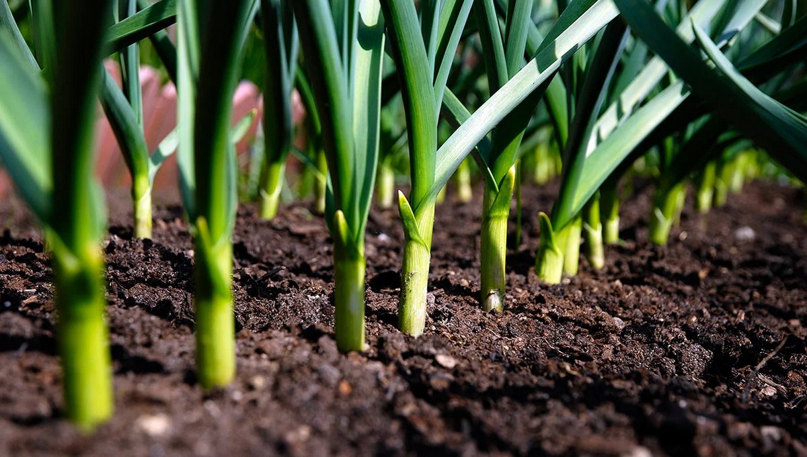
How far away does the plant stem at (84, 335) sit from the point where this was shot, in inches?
23 in.
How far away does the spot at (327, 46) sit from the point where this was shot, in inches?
25 in.
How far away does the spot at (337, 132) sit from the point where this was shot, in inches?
25 in.
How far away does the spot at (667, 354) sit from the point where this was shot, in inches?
31 in.
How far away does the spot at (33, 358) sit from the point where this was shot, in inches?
25 in.
